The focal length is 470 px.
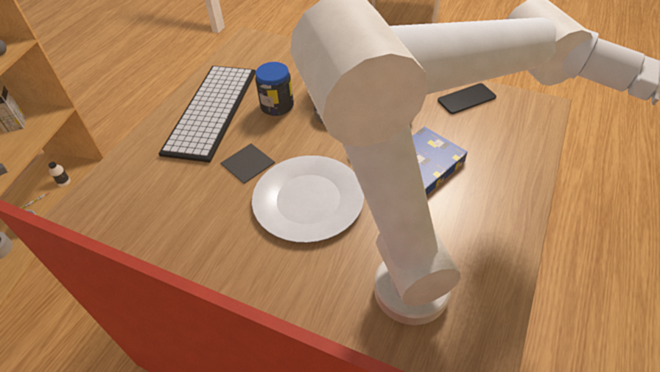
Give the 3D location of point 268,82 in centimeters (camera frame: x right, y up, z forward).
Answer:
(-14.7, 24.8, 113.3)

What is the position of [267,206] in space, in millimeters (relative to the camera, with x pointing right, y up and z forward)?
(-132, -43, 1007)

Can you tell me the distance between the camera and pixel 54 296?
1723 millimetres

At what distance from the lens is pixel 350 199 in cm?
100.9

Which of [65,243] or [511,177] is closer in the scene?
[65,243]

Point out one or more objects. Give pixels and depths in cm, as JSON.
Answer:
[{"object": "plate", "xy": [307, 198], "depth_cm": 102.4}, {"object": "jar", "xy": [274, 88], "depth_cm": 114.4}, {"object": "tile", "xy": [247, 163], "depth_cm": 110.1}, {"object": "keyboard", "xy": [208, 114], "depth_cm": 120.2}]

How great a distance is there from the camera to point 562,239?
1.799 m

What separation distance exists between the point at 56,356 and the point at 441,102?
1474 millimetres

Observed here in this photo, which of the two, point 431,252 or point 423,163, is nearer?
point 431,252

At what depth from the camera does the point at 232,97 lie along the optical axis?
1.244 meters

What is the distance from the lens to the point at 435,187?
1035 mm

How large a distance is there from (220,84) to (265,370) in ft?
2.462

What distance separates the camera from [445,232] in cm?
95.8

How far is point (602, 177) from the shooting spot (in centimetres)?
199.3

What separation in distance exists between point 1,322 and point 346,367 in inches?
60.24

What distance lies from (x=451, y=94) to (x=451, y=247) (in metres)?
0.475

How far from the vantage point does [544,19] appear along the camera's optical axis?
2.482ft
